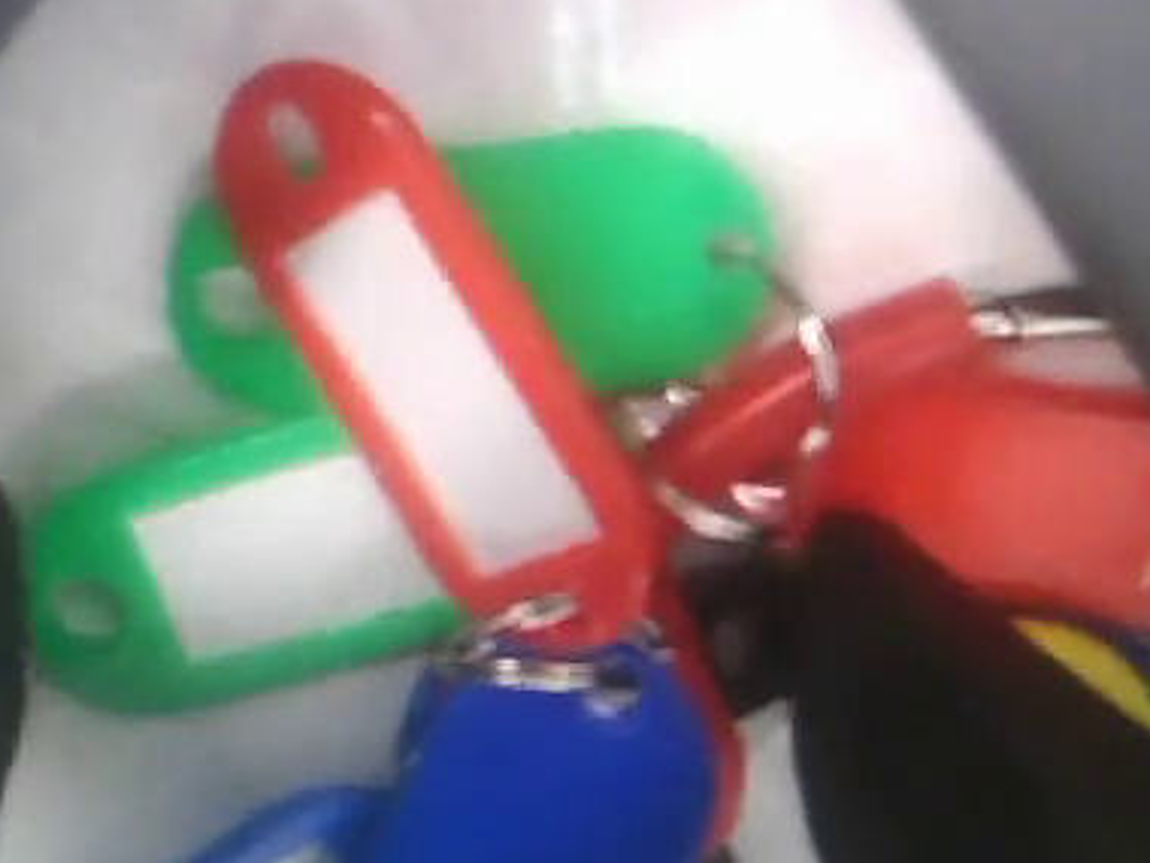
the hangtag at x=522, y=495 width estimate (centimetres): 1.7
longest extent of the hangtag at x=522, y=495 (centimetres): 5.0
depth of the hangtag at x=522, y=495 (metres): 0.113
